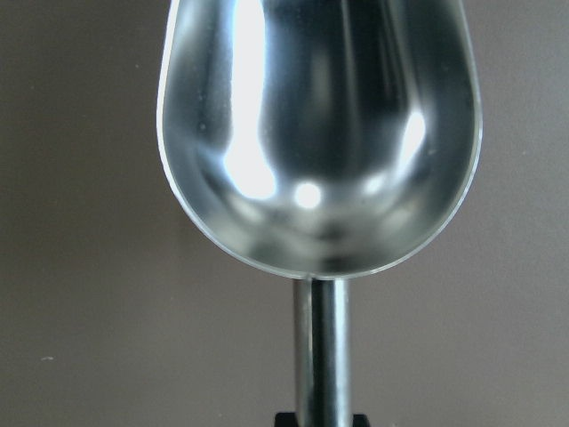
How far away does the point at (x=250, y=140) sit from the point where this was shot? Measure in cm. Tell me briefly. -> The distance from the camera to the point at (x=250, y=140) is 13.4 cm.
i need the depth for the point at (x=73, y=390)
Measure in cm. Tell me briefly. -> The estimated depth of the point at (x=73, y=390) from the camera is 22.3 cm.
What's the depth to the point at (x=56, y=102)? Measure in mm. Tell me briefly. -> The camera sees the point at (x=56, y=102) at a depth of 203 mm.
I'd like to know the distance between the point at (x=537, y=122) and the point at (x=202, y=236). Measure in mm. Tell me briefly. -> The point at (x=537, y=122) and the point at (x=202, y=236) are 179 mm apart.
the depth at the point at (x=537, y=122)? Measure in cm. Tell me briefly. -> The point at (x=537, y=122) lies at roughly 20.5 cm from the camera.
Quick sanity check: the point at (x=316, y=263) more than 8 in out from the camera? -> No.
